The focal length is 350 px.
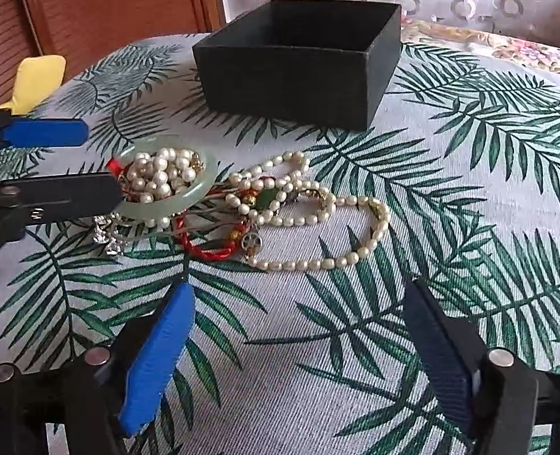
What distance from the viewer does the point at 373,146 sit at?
0.210 meters

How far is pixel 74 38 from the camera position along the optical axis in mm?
782

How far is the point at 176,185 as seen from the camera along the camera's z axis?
191 mm

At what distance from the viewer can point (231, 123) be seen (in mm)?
250

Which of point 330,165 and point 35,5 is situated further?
point 35,5

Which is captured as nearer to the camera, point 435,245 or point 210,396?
point 210,396

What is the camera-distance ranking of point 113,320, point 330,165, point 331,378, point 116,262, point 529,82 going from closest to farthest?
1. point 331,378
2. point 113,320
3. point 116,262
4. point 330,165
5. point 529,82

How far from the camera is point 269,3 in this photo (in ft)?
0.942

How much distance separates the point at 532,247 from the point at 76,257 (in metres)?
0.247

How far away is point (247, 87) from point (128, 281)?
0.491 ft

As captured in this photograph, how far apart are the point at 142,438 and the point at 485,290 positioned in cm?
15.6

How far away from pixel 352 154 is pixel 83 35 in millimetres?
1002

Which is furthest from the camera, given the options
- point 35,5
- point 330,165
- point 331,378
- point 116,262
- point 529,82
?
point 35,5

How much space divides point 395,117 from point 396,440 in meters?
0.200

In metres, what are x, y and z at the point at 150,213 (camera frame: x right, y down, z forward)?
(-0.067, -0.006, 0.174)

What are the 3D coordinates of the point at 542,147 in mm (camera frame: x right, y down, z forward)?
(179, -50, 188)

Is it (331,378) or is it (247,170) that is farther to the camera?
(247,170)

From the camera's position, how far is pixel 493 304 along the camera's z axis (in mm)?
130

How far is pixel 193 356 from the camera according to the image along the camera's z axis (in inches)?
5.42

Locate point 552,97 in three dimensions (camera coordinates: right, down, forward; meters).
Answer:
(0.239, -0.109, 0.227)

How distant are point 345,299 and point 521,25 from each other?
84.24 inches

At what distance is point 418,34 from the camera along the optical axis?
3.466 ft

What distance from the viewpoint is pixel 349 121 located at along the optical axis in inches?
8.56
